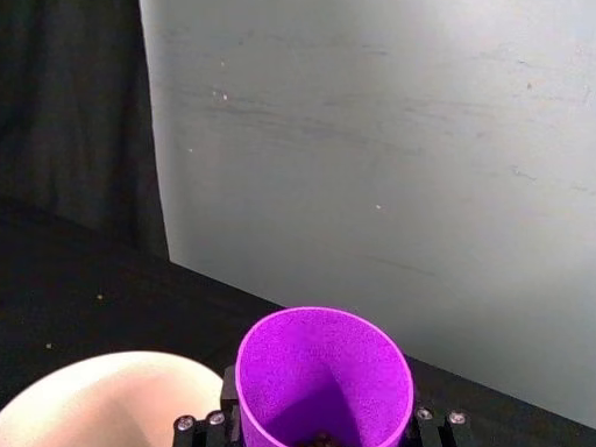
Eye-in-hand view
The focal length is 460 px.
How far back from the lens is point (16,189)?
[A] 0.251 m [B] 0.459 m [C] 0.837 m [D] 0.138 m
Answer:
C
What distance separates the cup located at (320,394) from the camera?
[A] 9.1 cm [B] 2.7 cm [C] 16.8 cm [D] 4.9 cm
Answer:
C
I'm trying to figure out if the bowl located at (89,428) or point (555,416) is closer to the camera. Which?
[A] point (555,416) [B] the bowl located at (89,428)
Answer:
B
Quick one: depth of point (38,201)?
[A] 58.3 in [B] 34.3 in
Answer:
B
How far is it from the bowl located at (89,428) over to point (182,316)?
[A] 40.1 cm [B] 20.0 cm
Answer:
B
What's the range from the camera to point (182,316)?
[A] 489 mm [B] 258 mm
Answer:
A
